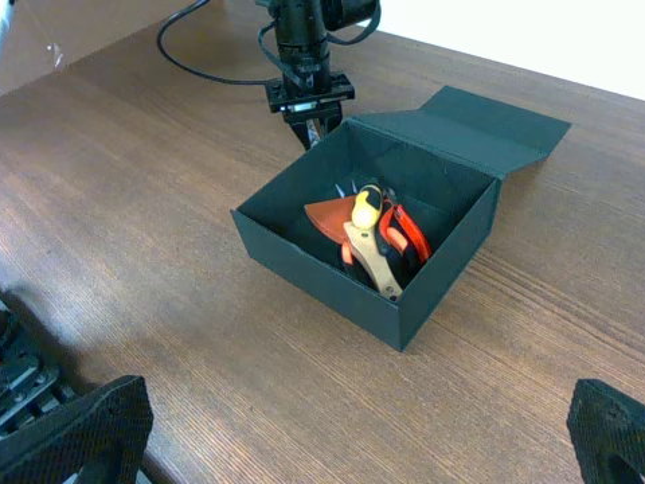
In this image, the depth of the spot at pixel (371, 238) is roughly 45cm.
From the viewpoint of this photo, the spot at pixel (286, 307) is 45cm away.
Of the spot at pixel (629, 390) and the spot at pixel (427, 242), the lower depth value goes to the spot at pixel (629, 390).
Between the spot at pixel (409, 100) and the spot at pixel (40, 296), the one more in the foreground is the spot at pixel (40, 296).
